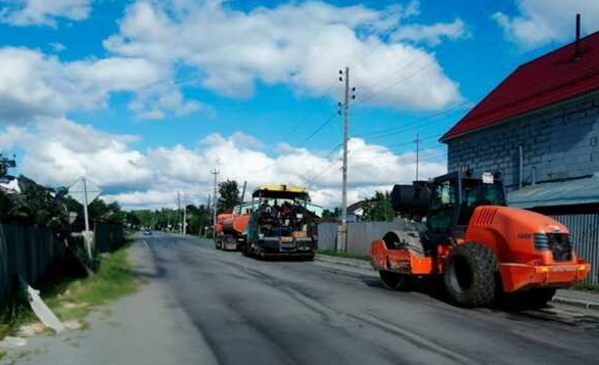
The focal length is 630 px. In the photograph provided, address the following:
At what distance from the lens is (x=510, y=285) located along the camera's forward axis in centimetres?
1096

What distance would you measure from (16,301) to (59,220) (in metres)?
7.49

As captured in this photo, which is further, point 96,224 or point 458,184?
point 96,224

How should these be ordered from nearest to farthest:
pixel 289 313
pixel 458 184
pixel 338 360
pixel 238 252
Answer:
1. pixel 338 360
2. pixel 289 313
3. pixel 458 184
4. pixel 238 252

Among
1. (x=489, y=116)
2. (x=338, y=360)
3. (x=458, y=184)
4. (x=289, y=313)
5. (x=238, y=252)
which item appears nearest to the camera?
(x=338, y=360)

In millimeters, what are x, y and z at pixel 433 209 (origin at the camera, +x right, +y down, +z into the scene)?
(2977, 589, 13890)

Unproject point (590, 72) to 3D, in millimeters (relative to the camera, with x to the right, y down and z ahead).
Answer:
(10063, -3821, 21693)

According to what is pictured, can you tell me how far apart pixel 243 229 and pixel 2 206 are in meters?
22.4

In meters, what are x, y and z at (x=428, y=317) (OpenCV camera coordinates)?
(2.17, 2.26, 10.54)

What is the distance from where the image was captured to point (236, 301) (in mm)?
12583

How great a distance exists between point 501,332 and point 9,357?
662 centimetres

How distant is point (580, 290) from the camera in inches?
584

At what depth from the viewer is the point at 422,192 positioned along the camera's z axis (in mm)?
13844

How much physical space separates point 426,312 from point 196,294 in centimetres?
516

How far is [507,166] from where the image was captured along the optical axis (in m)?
25.4

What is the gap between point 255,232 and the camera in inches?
1107

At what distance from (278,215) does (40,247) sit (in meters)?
14.8

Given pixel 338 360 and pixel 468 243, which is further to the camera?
pixel 468 243

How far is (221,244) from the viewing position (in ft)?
131

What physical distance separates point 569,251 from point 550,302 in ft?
6.96

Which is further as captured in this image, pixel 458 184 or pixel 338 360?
pixel 458 184

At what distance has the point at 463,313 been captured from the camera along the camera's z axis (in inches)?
438

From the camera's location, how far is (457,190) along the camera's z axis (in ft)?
43.5
